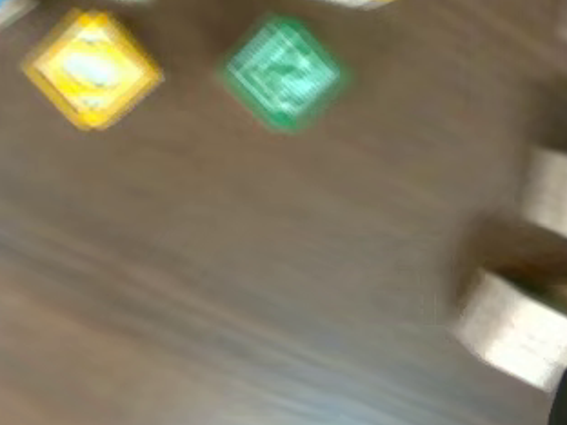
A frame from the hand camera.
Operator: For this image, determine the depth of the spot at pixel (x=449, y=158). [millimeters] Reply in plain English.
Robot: The estimated depth of the spot at pixel (x=449, y=158) from the camera is 255 millimeters.
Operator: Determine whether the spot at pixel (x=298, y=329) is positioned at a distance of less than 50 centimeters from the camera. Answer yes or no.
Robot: Yes
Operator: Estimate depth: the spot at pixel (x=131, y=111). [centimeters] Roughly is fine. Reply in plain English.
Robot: The estimated depth of the spot at pixel (x=131, y=111) from the camera is 23 centimeters.
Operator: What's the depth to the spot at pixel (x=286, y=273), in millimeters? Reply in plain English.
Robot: The z-distance from the camera to the spot at pixel (x=286, y=273) is 257 millimeters.
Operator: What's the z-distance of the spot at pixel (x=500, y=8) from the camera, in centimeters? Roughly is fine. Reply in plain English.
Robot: The camera is separated from the spot at pixel (x=500, y=8) by 24 centimeters.
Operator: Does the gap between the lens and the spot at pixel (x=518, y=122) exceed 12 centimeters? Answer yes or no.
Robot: Yes
